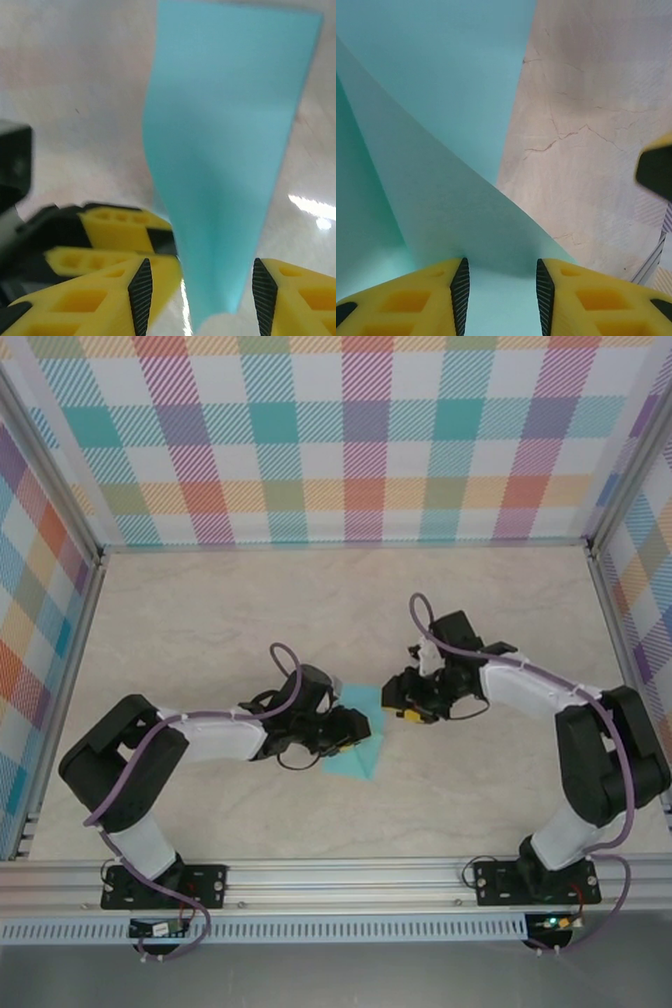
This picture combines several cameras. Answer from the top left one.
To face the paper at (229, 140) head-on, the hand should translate 16 mm right and 19 mm up.
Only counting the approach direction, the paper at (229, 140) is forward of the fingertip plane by 77 mm.
